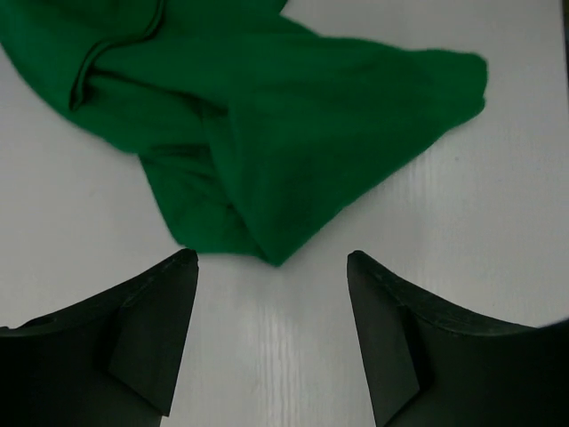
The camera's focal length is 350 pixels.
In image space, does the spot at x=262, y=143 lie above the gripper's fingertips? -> Yes
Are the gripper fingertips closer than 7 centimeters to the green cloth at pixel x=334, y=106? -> No
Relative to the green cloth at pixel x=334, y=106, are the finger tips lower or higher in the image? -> Lower
